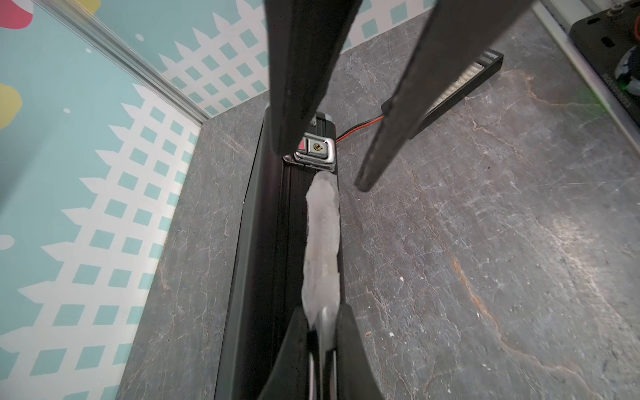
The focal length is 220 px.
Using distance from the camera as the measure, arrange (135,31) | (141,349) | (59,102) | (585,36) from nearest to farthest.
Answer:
(585,36)
(141,349)
(59,102)
(135,31)

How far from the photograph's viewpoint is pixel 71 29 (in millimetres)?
448

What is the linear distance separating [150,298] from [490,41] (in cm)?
57.2

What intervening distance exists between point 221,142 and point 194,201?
14.5 cm

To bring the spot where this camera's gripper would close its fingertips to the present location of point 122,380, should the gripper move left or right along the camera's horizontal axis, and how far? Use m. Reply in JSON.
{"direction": "left", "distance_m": 0.339}

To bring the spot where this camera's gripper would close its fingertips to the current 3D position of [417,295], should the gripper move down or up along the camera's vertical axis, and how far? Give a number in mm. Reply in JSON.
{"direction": "down", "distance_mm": 48}

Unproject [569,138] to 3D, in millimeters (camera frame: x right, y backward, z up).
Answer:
(249, -227, 53)

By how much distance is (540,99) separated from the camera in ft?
0.830

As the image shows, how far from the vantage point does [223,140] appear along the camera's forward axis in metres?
0.541

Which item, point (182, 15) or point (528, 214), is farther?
point (182, 15)

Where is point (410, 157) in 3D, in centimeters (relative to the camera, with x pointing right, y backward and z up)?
(11.6, -29.7, 4.5)

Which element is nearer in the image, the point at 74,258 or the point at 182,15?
the point at 74,258

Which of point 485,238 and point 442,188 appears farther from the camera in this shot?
point 442,188

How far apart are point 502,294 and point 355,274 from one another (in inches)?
5.53

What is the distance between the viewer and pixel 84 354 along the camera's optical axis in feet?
1.239

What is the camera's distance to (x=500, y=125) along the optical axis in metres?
0.262

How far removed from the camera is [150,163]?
53.7 centimetres

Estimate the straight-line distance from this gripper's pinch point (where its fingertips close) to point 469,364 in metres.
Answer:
0.184

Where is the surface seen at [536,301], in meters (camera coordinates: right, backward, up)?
(0.182, -0.191, -0.086)

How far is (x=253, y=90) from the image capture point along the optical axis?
0.603 meters

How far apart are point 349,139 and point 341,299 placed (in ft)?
0.932

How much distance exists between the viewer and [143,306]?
0.462 meters

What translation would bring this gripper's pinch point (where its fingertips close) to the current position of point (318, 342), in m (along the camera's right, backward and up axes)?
(-0.002, 0.019, 0.003)

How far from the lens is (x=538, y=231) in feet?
0.685

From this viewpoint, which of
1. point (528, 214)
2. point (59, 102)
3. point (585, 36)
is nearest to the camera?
point (528, 214)

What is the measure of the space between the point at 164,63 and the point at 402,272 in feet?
2.238

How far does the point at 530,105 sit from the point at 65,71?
2.507ft
